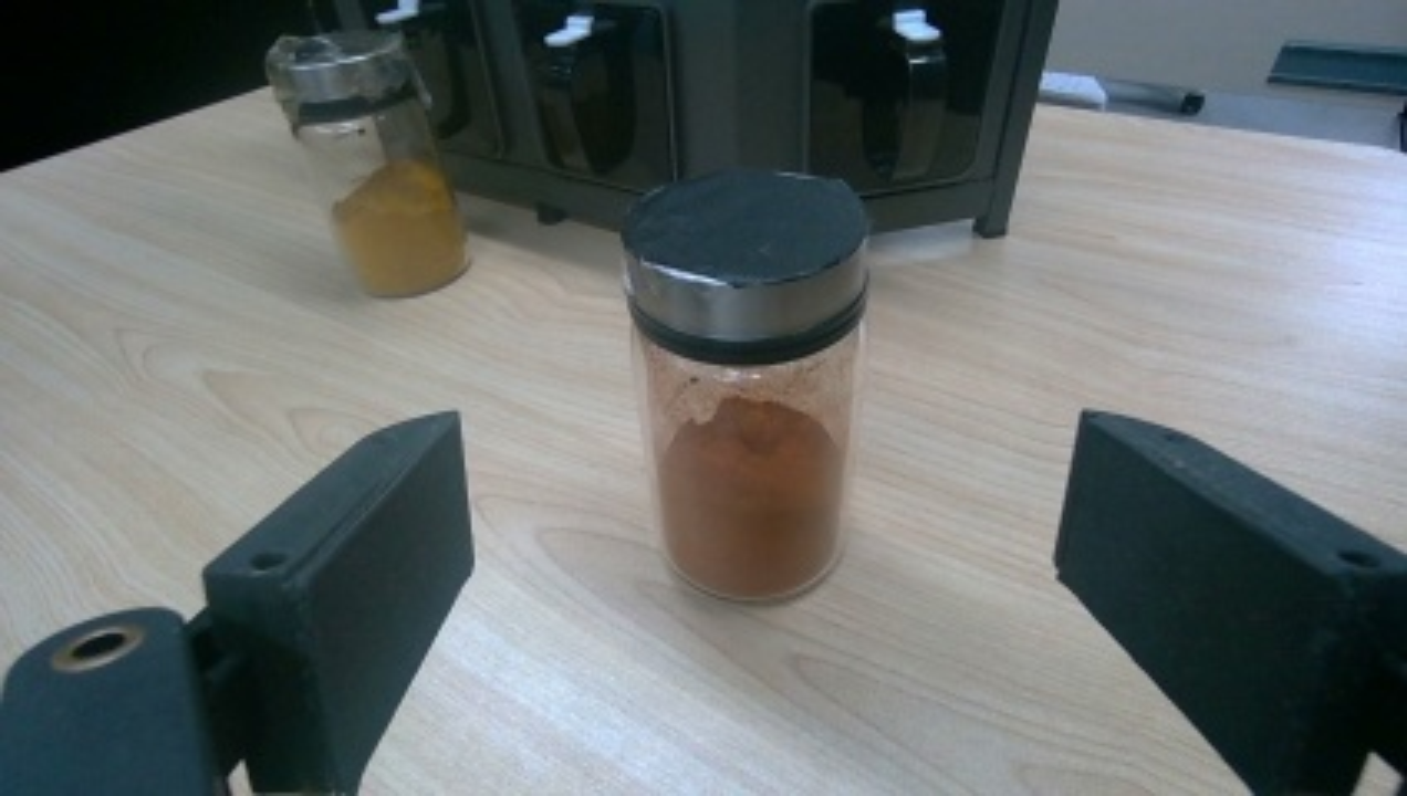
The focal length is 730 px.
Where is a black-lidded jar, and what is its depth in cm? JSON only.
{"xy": [744, 240], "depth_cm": 16.6}
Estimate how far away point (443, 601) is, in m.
0.09
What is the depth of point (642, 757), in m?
0.19
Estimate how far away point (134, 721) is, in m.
0.05
